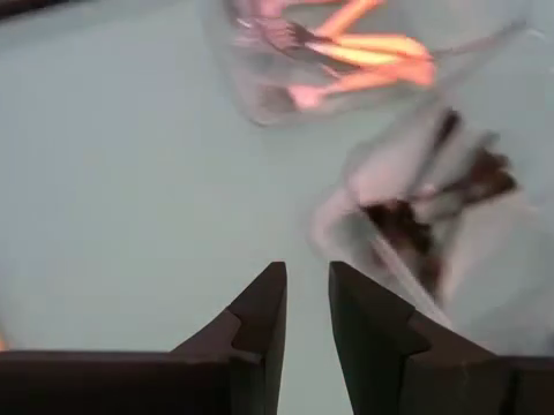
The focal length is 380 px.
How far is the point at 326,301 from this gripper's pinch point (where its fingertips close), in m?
0.21

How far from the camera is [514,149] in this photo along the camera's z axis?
1.364ft

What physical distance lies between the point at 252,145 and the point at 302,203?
6.7cm

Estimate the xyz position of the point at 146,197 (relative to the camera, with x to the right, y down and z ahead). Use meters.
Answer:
(-0.102, -0.008, 0.289)

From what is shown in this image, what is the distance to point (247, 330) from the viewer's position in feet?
0.21

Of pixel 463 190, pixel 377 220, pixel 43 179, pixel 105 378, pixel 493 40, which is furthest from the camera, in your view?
pixel 493 40

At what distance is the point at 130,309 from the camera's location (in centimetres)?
26.4

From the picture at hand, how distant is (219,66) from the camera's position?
340mm

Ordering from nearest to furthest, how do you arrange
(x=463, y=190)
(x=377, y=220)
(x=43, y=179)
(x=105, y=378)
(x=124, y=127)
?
(x=105, y=378)
(x=43, y=179)
(x=124, y=127)
(x=377, y=220)
(x=463, y=190)

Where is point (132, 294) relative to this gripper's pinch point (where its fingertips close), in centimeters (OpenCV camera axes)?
(-11.3, 4.3, 15.7)

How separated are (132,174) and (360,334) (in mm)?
255

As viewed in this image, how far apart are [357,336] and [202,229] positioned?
0.748 ft

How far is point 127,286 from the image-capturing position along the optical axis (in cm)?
26.7

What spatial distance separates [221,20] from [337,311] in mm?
339

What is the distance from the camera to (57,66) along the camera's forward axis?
0.977ft

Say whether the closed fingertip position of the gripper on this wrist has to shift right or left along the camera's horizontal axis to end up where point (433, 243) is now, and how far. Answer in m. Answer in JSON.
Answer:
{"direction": "right", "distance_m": 0.137}

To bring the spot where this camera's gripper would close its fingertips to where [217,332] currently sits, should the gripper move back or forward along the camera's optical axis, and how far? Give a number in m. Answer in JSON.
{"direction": "back", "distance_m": 0.046}

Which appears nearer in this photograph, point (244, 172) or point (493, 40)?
point (244, 172)

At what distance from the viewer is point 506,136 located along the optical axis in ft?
1.37

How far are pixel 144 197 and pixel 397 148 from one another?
242 mm

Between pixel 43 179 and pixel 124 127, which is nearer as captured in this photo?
pixel 43 179

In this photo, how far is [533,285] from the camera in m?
0.37

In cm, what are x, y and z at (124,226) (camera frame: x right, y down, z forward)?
(-11.5, 1.4, 27.8)

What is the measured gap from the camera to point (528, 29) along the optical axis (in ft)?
1.58

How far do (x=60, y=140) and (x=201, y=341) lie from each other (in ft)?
0.92

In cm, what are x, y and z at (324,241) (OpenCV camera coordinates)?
(4.1, 2.9, 31.9)

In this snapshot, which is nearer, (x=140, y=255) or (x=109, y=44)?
(x=140, y=255)
